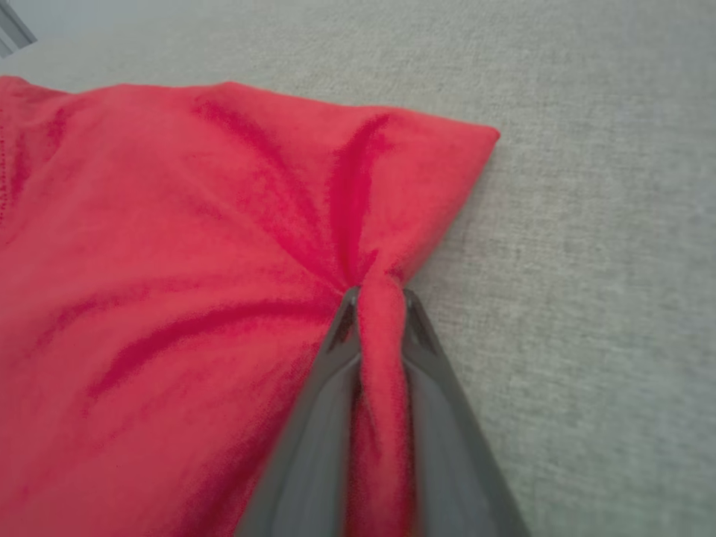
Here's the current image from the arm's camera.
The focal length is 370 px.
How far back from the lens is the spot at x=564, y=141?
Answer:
roughly 4.6 inches
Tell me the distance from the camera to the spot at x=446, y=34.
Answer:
roughly 6.9 inches
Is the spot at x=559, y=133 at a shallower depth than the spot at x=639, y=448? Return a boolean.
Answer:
false
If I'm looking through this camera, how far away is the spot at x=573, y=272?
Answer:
roughly 3.6 inches
